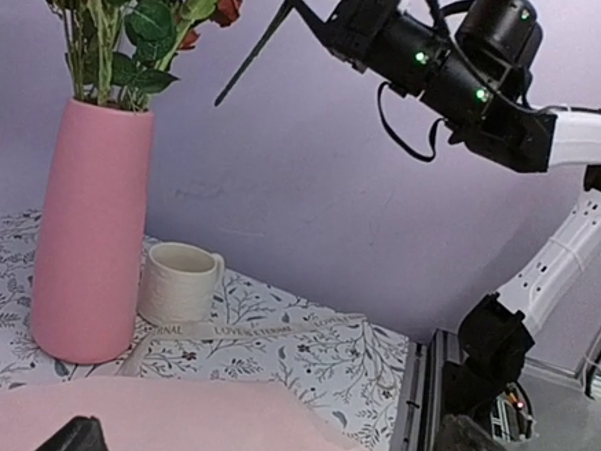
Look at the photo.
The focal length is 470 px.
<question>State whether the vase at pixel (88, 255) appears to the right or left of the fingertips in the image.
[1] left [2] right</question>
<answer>1</answer>
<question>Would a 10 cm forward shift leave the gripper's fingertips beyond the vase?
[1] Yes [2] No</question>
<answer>2</answer>
